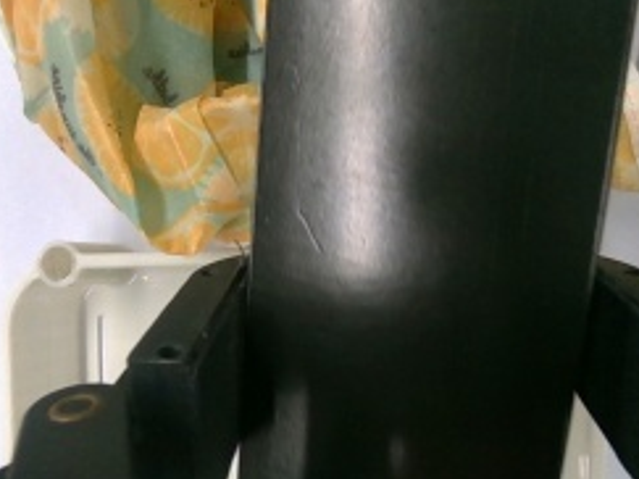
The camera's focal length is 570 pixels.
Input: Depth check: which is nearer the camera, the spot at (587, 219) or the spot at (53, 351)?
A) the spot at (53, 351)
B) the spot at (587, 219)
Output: B)
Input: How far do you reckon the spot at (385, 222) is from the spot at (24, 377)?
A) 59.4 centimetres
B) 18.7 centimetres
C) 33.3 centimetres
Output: B)
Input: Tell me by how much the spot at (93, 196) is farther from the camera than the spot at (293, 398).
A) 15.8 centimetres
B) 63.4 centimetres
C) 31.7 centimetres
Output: A)
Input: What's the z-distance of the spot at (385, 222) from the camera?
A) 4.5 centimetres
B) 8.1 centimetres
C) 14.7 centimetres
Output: B)
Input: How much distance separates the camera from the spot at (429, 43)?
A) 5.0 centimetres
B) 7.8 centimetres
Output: B)
